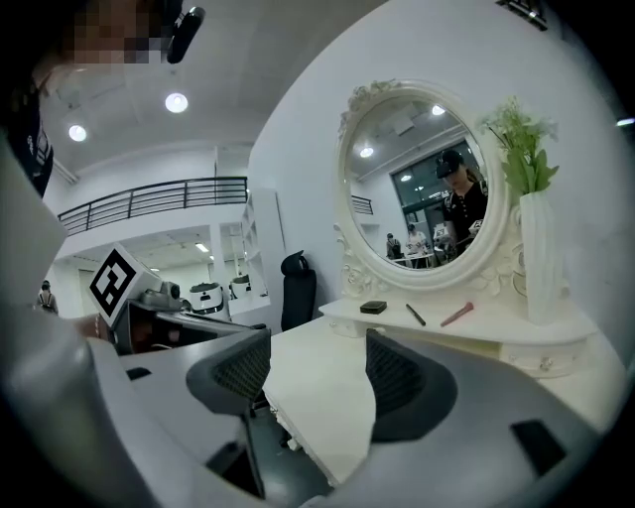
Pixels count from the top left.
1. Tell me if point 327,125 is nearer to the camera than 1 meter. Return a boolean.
true
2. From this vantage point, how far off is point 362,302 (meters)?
0.535 meters
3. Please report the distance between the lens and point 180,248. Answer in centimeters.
331.9 centimeters
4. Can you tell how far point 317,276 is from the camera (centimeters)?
97.9 centimeters
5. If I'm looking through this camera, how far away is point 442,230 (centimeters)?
33.0 centimeters
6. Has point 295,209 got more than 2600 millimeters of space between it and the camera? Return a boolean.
false
